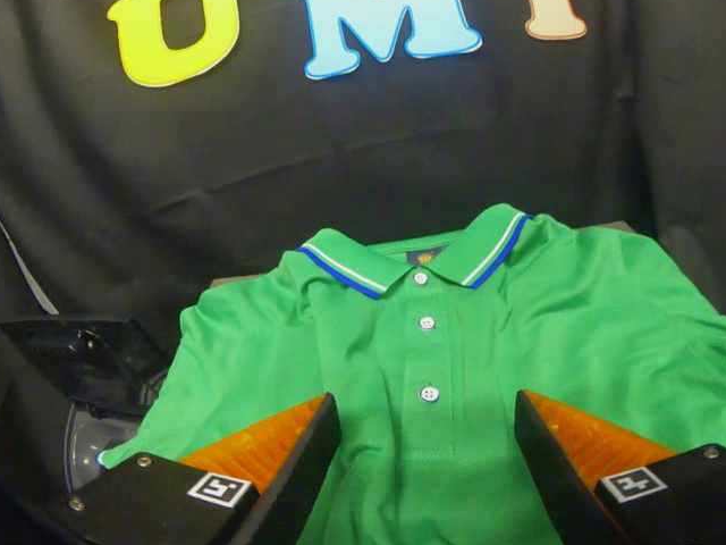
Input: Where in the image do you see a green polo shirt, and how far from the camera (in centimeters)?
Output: (445, 355), 19.6 centimeters
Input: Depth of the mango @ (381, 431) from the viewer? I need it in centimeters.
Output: No mango in view.
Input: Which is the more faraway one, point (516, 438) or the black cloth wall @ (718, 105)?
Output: The black cloth wall @ (718, 105).
